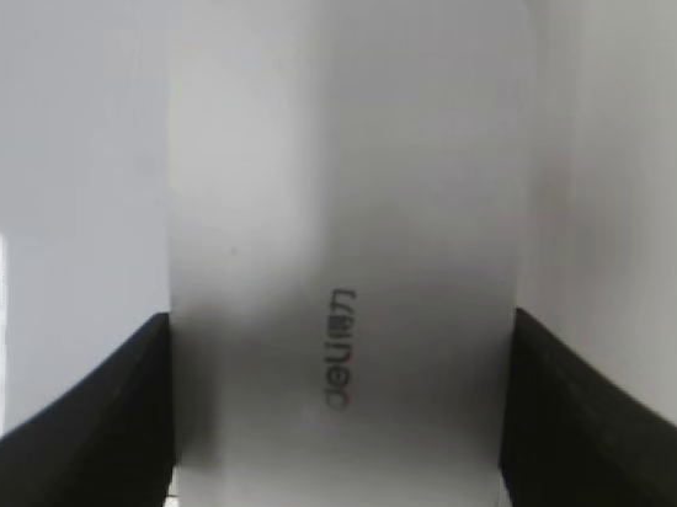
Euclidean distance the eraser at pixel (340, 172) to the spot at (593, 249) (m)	0.140
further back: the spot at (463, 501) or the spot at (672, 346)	spot at (672, 346)
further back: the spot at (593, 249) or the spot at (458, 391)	spot at (593, 249)
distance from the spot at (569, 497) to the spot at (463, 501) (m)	0.033
